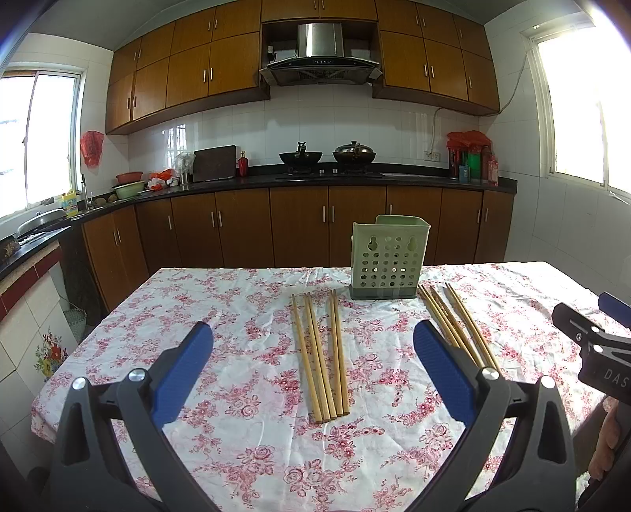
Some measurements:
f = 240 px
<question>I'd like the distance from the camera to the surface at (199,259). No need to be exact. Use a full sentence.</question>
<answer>The distance from the camera to the surface at (199,259) is 169 centimeters.</answer>
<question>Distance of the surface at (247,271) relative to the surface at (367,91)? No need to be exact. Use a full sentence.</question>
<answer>The segment joining the surface at (367,91) and the surface at (247,271) has a length of 199 centimeters.</answer>
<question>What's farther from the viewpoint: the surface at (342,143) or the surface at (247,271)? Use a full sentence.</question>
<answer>Of the two, the surface at (342,143) and the surface at (247,271), the farther is the surface at (342,143).</answer>
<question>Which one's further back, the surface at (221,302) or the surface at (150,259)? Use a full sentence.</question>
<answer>Ranking the surface at (221,302) and the surface at (150,259) by depth, the farther comes out as the surface at (150,259).</answer>
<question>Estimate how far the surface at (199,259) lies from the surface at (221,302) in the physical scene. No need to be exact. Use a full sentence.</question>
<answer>A string stretched from the surface at (221,302) to the surface at (199,259) would measure 143 centimeters.</answer>
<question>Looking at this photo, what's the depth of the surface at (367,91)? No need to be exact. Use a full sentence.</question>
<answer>In this image, the depth of the surface at (367,91) is roughly 172 centimeters.</answer>
